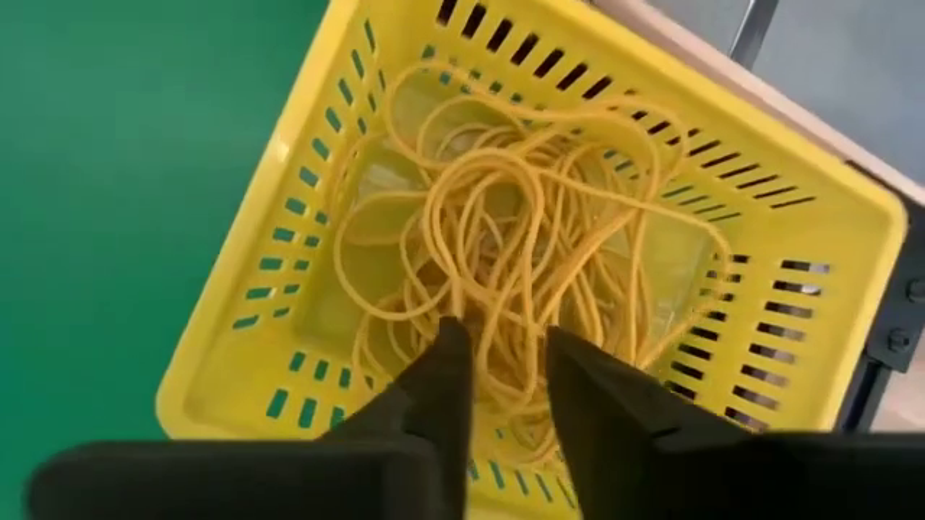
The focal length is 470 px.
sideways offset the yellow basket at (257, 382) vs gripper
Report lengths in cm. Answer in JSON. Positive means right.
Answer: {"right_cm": -6.2}
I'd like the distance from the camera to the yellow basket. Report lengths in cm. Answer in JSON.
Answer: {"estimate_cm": 11.3}
